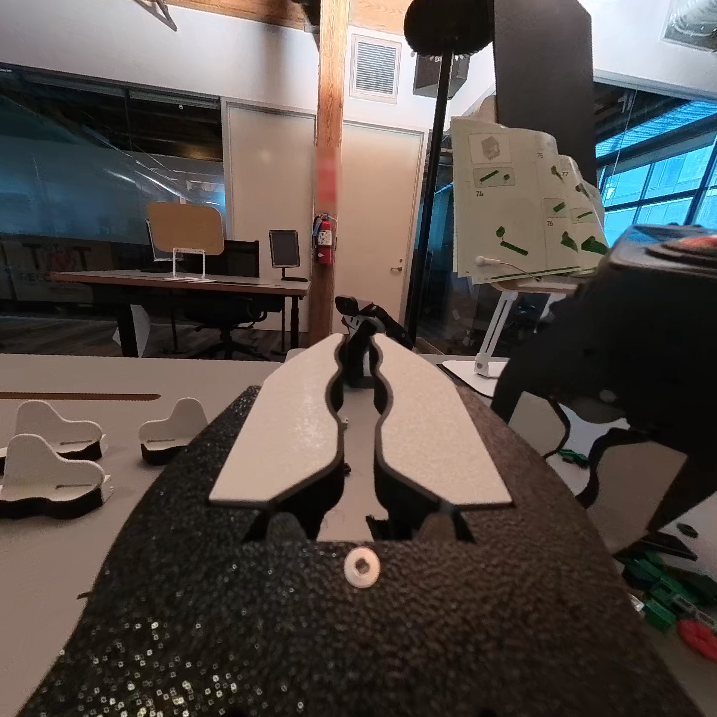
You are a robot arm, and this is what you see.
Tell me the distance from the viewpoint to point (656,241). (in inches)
3.6 inches

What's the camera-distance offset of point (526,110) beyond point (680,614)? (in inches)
9.3 inches

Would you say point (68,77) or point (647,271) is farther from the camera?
Point (68,77)

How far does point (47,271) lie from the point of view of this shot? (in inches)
139.3 inches

